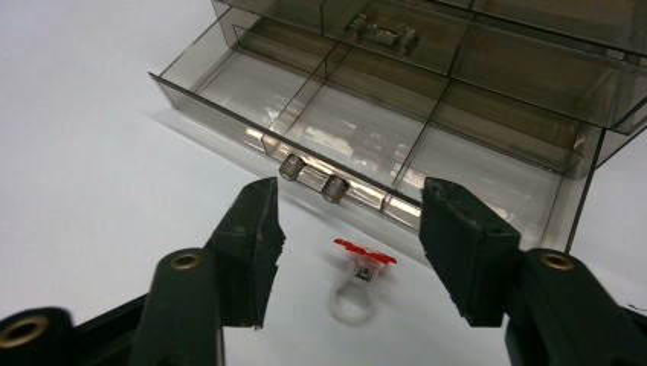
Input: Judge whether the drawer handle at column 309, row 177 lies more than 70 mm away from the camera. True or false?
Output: true
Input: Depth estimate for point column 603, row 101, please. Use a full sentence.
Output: Measured from the camera, point column 603, row 101 is 133 mm away.
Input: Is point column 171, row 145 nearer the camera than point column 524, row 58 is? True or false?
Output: false
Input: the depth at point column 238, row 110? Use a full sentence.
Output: Point column 238, row 110 appears at a camera distance of 209 mm.
